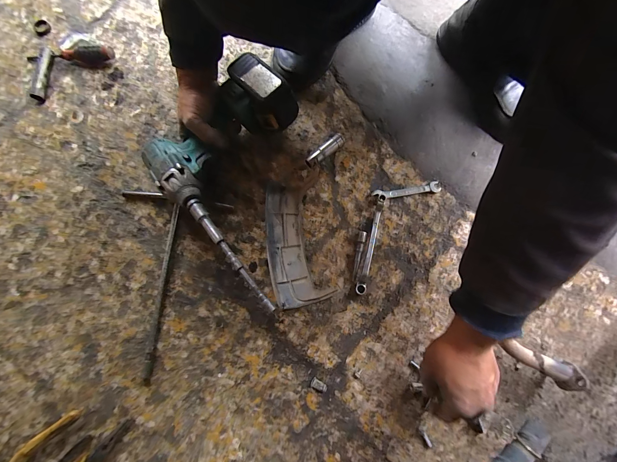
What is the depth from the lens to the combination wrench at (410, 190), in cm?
47.4
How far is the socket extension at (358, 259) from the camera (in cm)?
45.0
